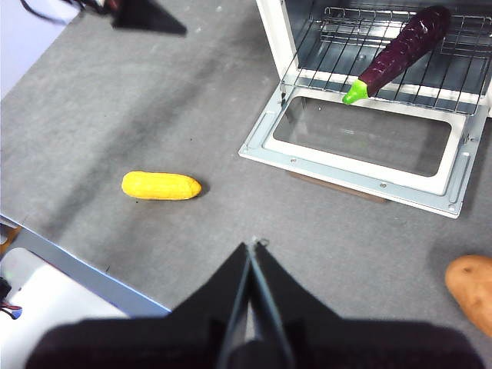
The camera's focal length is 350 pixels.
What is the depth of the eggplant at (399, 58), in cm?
43.2
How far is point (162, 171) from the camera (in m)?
0.59
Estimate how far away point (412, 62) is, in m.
0.43
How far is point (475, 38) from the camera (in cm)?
47.0
